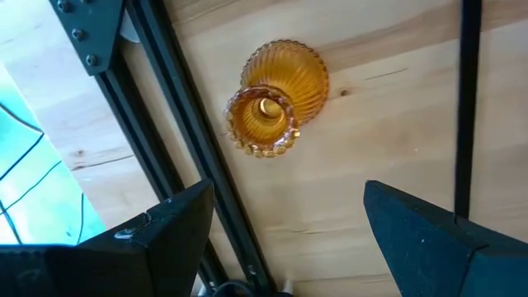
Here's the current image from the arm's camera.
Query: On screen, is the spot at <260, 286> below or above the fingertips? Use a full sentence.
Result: The spot at <260, 286> appears below the fingertips in the camera image.
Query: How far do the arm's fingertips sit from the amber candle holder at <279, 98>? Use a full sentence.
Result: The Euclidean distance from the gripper fingertips to the amber candle holder at <279, 98> is 5.0 centimetres.
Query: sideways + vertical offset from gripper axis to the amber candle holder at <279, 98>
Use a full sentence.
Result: To line the gripper up with the amber candle holder at <279, 98> in its own frame, it should move 0.4 centimetres to the left and 3.5 centimetres up.
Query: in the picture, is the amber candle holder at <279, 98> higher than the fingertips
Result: Yes.
